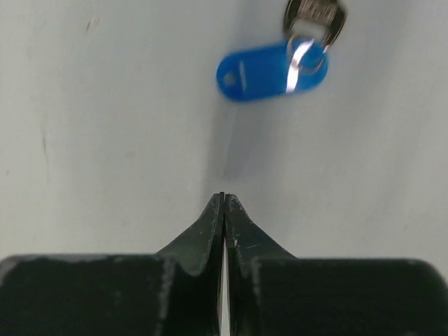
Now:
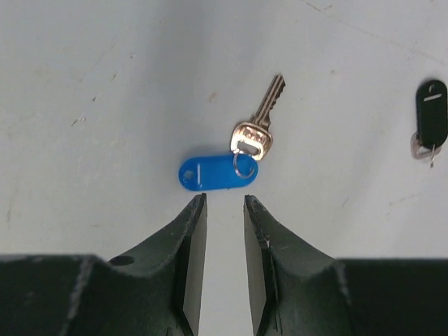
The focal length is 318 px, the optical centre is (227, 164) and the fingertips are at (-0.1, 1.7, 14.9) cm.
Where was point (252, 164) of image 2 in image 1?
[319, 52]
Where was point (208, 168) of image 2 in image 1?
[254, 66]
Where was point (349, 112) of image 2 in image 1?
out of view
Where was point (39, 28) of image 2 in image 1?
out of view
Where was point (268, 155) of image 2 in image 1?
[342, 34]
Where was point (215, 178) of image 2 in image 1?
[265, 80]
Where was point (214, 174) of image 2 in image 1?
[262, 75]
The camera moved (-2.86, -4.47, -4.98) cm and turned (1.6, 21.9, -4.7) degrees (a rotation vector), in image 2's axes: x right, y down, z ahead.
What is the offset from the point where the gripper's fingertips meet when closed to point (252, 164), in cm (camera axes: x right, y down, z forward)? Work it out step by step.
Match in image 1: (319, 52)
Lens distortion: small
Without the rotation = (319, 52) rotated by (-1.6, -21.9, 4.7) degrees = (203, 69)
Parallax in y = 69 - 164 = -95 px
Pixels from centre = 69 - 164 = -95 px
Depth = (focal length * move down - pixels from centre * move ahead) / parallax = (318 * (-4.47) - (-95) * (-4.98)) / (-95) = (-1421.46 - 473.1) / (-95) = -1894.56 / (-95) = 19.9 cm
Right of the camera = (x - centre x) * depth / focal length = (252 - 227) * 19.9 / 318 = 1.6 cm
Down from the camera = (y - centre y) * depth / focal length = (164 - 164) * 19.9 / 318 = 0.0 cm
Offset = (right, down, depth) - fingertips = (1.6, 0.0, 19.9) - (-0.1, 1.7, 14.9) = (1.7, -1.7, 5.0) cm
Between the fingers? no
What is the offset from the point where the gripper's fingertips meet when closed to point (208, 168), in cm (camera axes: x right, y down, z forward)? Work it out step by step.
Match in image 1: (254, 66)
Lens distortion: small
Without the rotation = (254, 66) rotated by (-1.6, -21.9, 4.7) degrees = (138, 70)
Parallax in y = 70 - 168 = -98 px
Pixels from centre = 70 - 164 = -94 px
Depth = (focal length * move down - pixels from centre * move ahead) / parallax = (318 * (-4.47) - (-94) * (-4.98)) / (-98) = (-1421.46 - 468.12) / (-98) = -1889.58 / (-98) = 19.3 cm
Right of the camera = (x - centre x) * depth / focal length = (208 - 227) * 19.3 / 318 = -1.2 cm
Down from the camera = (y - centre y) * depth / focal length = (168 - 164) * 19.3 / 318 = 0.2 cm
Offset = (right, down, depth) - fingertips = (-1.2, 0.2, 19.3) - (-0.1, 1.7, 14.9) = (-1.1, -1.5, 4.4) cm
Between the fingers? no
